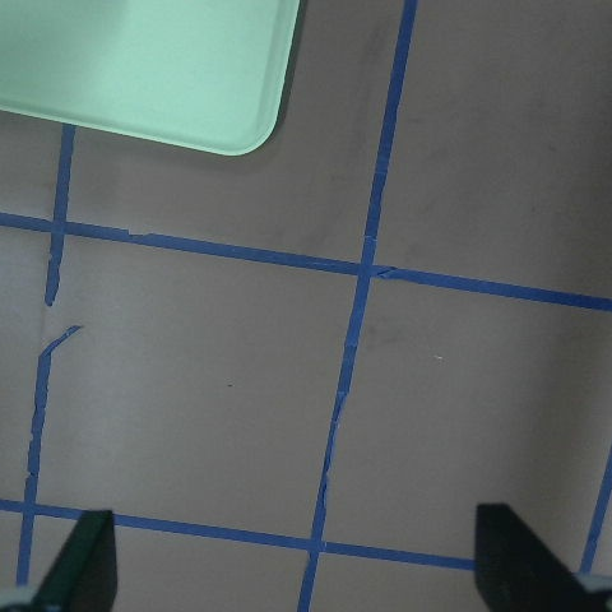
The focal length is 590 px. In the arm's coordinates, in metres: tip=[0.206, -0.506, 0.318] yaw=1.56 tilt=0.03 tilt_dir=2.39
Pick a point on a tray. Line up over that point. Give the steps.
Tray: pixel (186, 73)
Going straight down, the gripper lands at: (258, 348)
Error right in the image ≈ -0.050 m
Error up in the image ≈ 0.210 m
Image right, in the arm's axes = (cos(yaw), sin(yaw)) = (cos(1.56), sin(1.56)) = (0.011, 1.000)
Image up, in the arm's axes = (-sin(yaw), cos(yaw)) = (-1.000, 0.011)
Move = error right · image right + error up · image up = -0.050 · (0.011, 1.000) + 0.210 · (-1.000, 0.011) = (-0.211, -0.048) m
New position = tip + move = (0.206, -0.506) + (-0.211, -0.048) = (-0.005, -0.554) m
Length of the move = √((-0.211)² + (-0.048)²) = 0.216 m
Lined up to begin with (within 0.02 m)? 0.216 ≥ 0.02, so no
